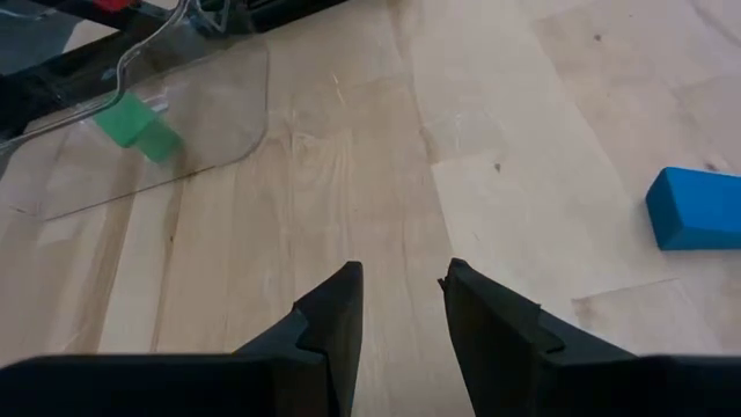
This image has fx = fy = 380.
Input: What's the horizontal offset of the blue block from the tool tip in this view? Reply in plain English.
Output: Roughly 4.9 inches to the right.
Input: In the end effector frame, what up/down move lines me up with the blue block? Reply in plain English.
Output: Moving 0.2 inches up aligns it.
